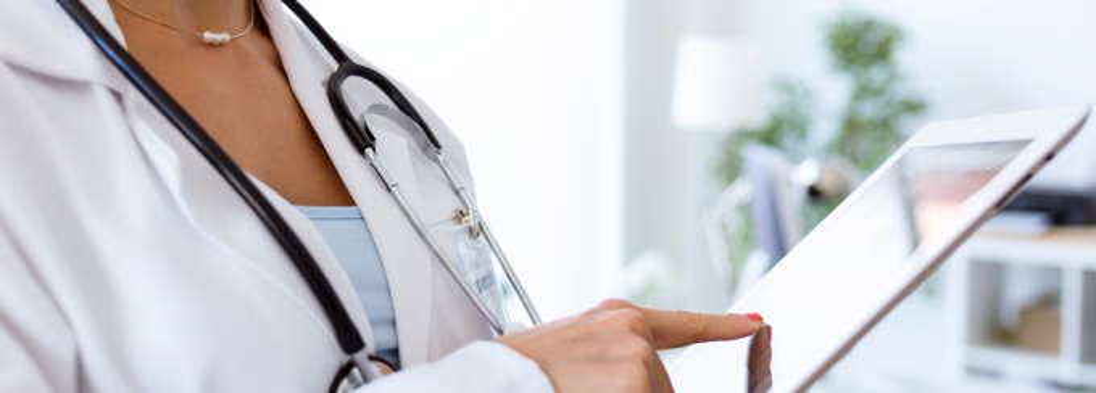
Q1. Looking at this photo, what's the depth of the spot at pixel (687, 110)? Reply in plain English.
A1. I'd say 3.28 m.

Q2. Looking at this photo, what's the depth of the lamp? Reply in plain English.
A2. I'd say 3.23 m.

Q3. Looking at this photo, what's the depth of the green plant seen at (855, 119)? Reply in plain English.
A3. I'd say 3.40 m.

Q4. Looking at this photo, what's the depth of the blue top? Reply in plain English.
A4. I'd say 1.42 m.

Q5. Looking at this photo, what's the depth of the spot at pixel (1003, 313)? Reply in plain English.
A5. I'd say 3.28 m.

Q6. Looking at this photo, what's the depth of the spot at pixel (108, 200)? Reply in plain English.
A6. I'd say 1.33 m.

